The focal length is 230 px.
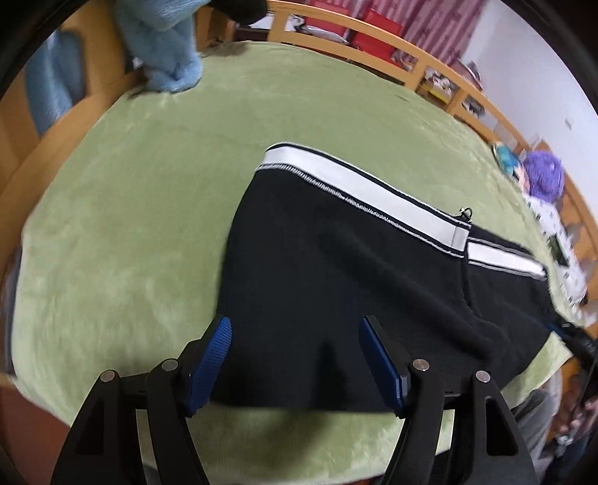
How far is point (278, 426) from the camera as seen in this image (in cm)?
12.7

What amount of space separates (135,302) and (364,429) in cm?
21.3

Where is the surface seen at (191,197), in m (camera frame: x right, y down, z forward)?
(-0.110, -0.048, 0.218)

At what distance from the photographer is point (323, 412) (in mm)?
140

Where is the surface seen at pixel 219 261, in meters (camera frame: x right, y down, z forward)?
(-0.068, 0.016, 0.190)

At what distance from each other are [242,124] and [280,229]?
8.71 inches

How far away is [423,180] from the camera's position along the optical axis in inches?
14.86

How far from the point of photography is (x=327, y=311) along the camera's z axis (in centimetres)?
17.1

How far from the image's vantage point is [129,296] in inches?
5.77

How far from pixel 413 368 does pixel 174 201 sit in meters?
0.237

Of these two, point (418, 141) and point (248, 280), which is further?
point (418, 141)

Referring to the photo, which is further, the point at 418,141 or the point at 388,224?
the point at 418,141

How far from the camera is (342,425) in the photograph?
0.137 m

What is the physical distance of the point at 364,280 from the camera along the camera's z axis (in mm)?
190

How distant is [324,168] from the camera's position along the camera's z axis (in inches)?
9.44

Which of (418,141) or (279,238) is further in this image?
(418,141)

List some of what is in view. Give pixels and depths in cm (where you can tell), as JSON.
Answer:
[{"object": "spotted pillow", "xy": [554, 231]}, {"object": "purple plush", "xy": [542, 174]}, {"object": "blue towel", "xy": [166, 47]}, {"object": "wooden bed rail", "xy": [373, 29]}, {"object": "green bedspread", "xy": [140, 209], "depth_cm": 19.4}]

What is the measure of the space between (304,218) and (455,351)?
0.198m
